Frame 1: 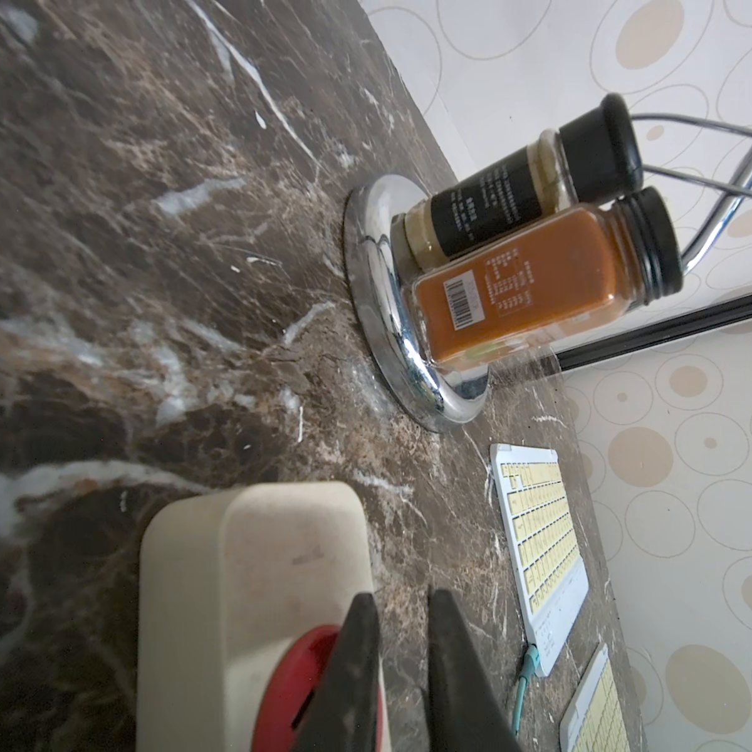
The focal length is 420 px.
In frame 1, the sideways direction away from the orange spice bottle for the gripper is left.
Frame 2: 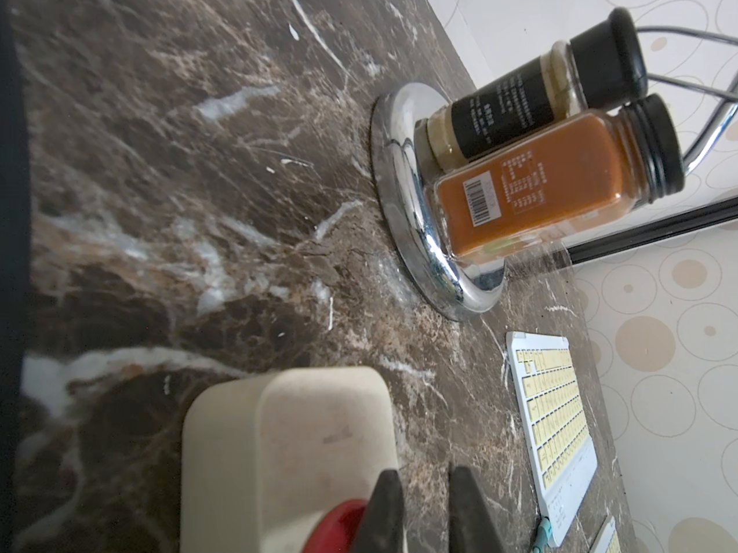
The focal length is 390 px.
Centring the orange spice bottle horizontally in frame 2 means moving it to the left.
